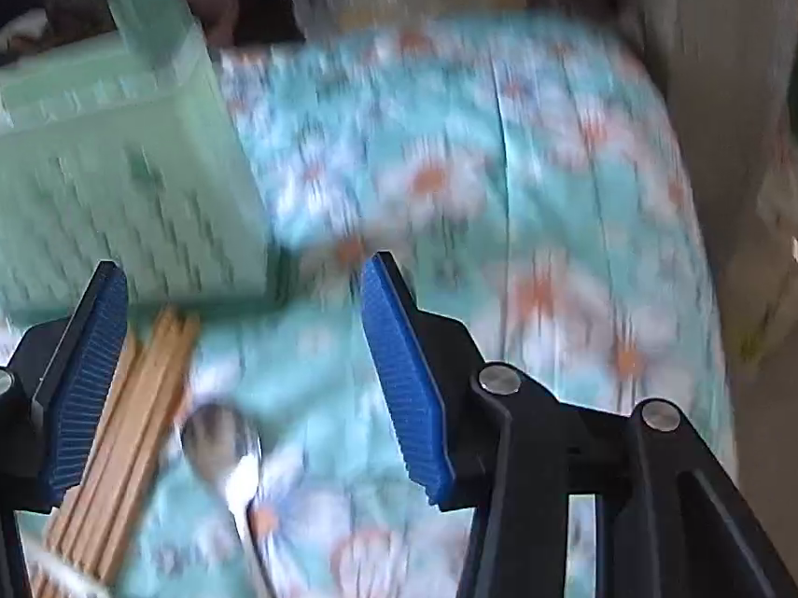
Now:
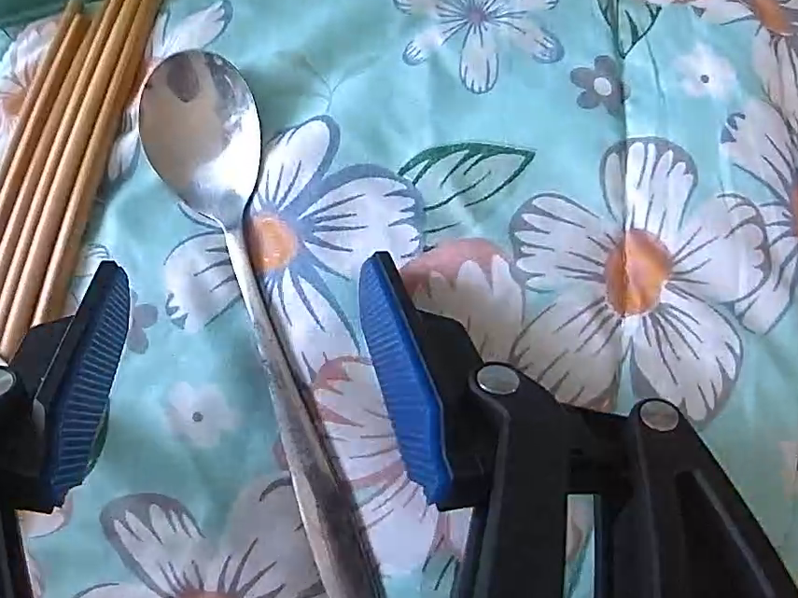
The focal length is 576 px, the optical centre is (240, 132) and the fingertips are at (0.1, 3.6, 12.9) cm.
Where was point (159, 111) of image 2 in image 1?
[196, 440]
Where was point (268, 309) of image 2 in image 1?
[259, 559]
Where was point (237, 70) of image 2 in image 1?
[247, 415]
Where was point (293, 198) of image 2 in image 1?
[278, 498]
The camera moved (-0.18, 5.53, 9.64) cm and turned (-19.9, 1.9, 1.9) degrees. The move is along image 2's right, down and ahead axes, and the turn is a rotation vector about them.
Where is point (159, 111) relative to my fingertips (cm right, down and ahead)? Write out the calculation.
Match in image 1: (196, 440)
Lens distortion: too large to triangulate
Depth ≈ 16.1 cm
Right of the camera = (x - centre x) × depth / focal length = (159 - 240) × 16.1 / 576 = -2.3 cm
Down from the camera = (y - centre y) × depth / focal length = (111 - 132) × 16.1 / 576 = -0.6 cm
Offset = (right, down, depth) - fingertips = (-2.3, -0.6, 16.1) - (0.1, 3.6, 12.9) = (-2.4, -4.2, 3.2) cm
If I closed now, would that point be between the fingertips? no
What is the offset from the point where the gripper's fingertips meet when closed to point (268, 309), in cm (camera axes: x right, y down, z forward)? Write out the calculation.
Match in image 1: (259, 559)
Lens distortion: too large to triangulate
Depth ≈ 13.5 cm
Right of the camera ≈ 0.7 cm
Down from the camera ≈ 4.3 cm
Offset = (right, down, depth) - fingertips = (0.7, 4.3, 13.5) - (0.1, 3.6, 12.9) = (0.6, 0.7, 0.6) cm
If I closed now, would that point be between the fingertips? yes
